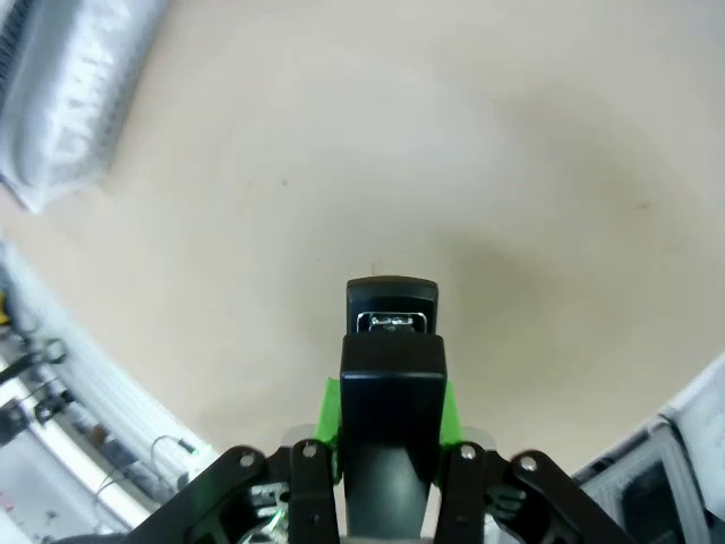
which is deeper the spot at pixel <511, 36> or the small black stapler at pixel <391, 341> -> the spot at pixel <511, 36>
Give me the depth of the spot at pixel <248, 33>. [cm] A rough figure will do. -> around 22 centimeters
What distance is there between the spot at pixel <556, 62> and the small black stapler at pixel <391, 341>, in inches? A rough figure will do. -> around 7 inches
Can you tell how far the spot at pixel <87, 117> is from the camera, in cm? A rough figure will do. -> around 23 centimeters
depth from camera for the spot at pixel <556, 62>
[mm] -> around 172 millimeters
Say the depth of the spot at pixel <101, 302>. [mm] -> around 406 millimeters
